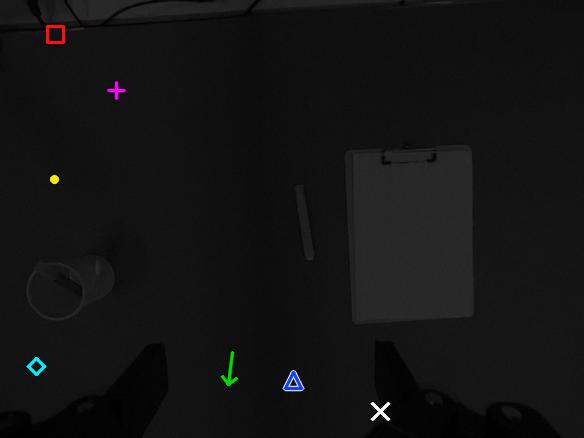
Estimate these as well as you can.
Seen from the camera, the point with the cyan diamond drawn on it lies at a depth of 63.0 centimetres.
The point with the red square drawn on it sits 60.0 centimetres from the camera.
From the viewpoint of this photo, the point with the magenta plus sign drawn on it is 60.6 centimetres away.
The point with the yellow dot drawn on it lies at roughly 61.3 centimetres from the camera.
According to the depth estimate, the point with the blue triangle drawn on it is 63.9 centimetres from the camera.
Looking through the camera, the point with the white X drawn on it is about 64.4 centimetres away.
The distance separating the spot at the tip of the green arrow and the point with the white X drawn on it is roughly 28.3 centimetres.
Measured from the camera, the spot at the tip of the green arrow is 63.7 centimetres away.
